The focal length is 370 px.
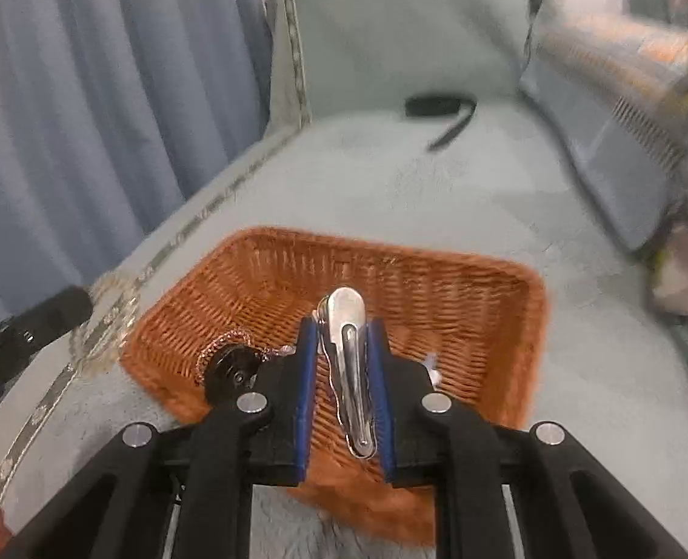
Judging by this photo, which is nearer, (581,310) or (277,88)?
(581,310)

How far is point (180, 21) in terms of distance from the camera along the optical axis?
647 millimetres

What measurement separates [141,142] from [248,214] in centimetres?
34.8

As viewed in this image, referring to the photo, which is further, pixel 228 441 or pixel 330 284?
pixel 330 284

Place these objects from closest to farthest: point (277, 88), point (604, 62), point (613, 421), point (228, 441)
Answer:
1. point (228, 441)
2. point (613, 421)
3. point (604, 62)
4. point (277, 88)

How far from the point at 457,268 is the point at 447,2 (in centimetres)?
89.6

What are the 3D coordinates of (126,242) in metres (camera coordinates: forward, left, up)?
(0.663, 0.439, 0.066)

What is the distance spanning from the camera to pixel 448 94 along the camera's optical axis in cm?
86.7

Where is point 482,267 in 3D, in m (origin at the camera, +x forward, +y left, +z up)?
(0.253, -0.098, 0.007)

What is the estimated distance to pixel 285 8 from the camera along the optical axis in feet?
2.921

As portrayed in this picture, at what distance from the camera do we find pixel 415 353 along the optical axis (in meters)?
0.271

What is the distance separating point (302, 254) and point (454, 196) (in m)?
0.250

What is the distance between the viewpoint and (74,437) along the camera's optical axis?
26.8 centimetres

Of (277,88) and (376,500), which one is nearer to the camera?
(376,500)

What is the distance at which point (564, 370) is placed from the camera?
0.805ft

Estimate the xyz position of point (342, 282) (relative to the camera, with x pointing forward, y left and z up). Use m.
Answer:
(0.323, 0.001, -0.003)

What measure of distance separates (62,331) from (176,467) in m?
0.116

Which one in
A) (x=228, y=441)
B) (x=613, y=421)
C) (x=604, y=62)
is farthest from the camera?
(x=604, y=62)

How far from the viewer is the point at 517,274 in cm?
23.6

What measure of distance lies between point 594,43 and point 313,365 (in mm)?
692

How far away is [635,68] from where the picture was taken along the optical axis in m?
0.314

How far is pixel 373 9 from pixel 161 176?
0.714m

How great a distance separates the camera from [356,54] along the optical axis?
897mm
